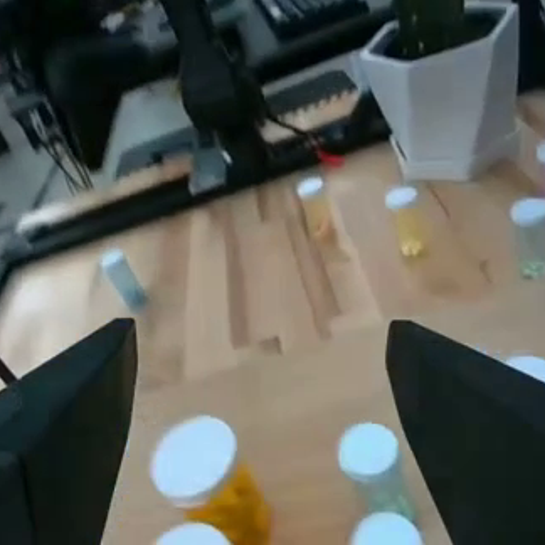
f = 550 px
Work out where to send the fingers, relative to themselves, to reach the white cap @ (194,460). Round it.
Answer:
0.02 m to the left, 0.13 m down and 0.12 m forward
